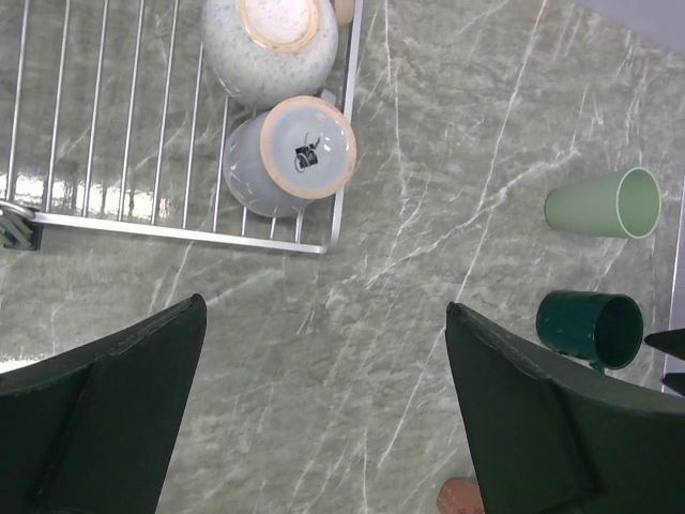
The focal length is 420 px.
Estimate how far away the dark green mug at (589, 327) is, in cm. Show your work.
Actual span ≈ 7.8 cm
Opposite edges: (586, 358), (593, 292)
Span in the image = √((593 − 586)² + (358 − 292)²) = 66 px
Depth = focal length × actual span ÷ span in the image = 420 × 7.8 ÷ 66 = 49.6 cm
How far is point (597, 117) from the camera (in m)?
0.58
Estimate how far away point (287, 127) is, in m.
0.27
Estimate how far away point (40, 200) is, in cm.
33.3
